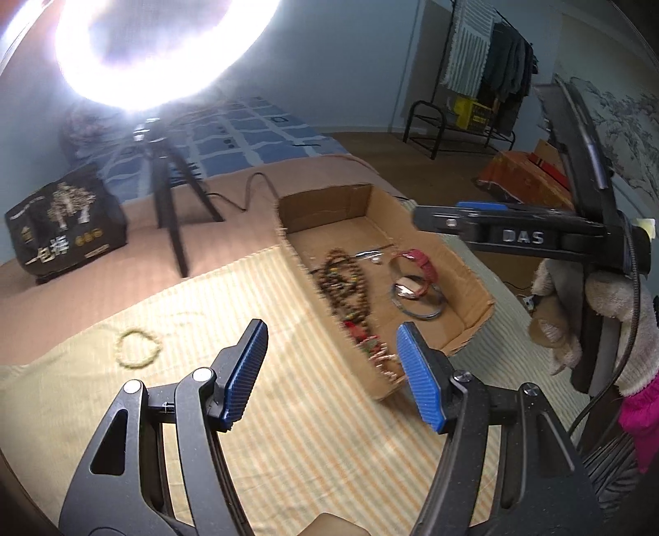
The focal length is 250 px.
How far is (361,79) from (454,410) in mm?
1927

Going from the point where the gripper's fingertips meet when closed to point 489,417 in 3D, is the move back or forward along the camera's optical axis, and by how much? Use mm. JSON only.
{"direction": "back", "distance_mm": 79}

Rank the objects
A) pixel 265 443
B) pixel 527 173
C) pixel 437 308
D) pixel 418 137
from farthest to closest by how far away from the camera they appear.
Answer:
1. pixel 418 137
2. pixel 527 173
3. pixel 437 308
4. pixel 265 443

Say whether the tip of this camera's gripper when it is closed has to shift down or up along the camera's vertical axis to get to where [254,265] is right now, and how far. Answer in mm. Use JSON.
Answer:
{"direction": "up", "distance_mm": 28}

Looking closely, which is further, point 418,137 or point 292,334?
point 418,137

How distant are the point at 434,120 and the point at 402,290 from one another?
1795 millimetres

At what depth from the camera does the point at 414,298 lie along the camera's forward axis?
0.290 metres

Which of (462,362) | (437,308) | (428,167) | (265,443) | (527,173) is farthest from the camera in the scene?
(428,167)

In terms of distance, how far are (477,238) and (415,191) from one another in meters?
1.195

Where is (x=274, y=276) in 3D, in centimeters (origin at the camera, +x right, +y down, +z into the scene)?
(-6.7, 2.0, 30.4)

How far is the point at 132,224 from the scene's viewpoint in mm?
341

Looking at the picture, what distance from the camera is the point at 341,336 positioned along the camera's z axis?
0.688 ft

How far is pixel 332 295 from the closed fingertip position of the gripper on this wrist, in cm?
15.3

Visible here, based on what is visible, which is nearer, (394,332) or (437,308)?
(394,332)

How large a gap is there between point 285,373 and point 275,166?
428 millimetres

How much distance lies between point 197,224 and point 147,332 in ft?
0.637

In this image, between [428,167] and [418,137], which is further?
[418,137]

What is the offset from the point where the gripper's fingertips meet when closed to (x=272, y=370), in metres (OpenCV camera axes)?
(-0.055, 0.070, 0.092)

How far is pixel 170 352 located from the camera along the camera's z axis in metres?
0.214

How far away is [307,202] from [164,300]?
8.85 inches

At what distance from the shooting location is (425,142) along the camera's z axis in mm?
1773

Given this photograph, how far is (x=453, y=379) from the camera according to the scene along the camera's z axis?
0.233 feet

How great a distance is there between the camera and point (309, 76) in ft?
4.273

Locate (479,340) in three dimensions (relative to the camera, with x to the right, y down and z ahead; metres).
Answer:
(0.190, 0.102, 0.271)

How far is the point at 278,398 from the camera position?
0.204m

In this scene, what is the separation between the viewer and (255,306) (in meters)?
0.271

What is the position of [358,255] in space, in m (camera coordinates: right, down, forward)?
(0.038, -0.007, 0.338)
